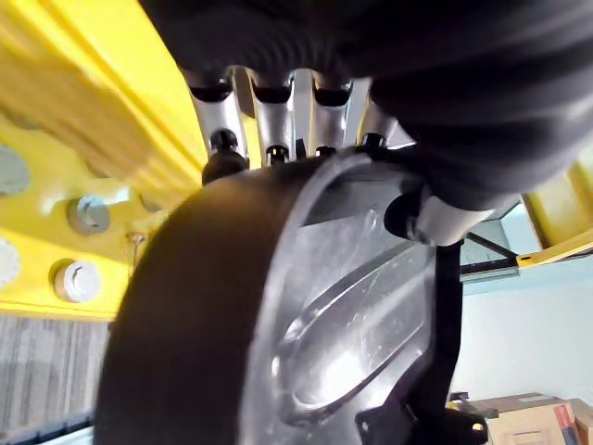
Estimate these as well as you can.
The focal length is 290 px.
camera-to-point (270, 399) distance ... 11.1 centimetres
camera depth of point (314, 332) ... 13.6 centimetres
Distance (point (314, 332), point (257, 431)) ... 8.0 centimetres
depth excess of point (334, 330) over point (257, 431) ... 8.9 centimetres
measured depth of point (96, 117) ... 15.4 centimetres
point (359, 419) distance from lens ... 17.3 centimetres
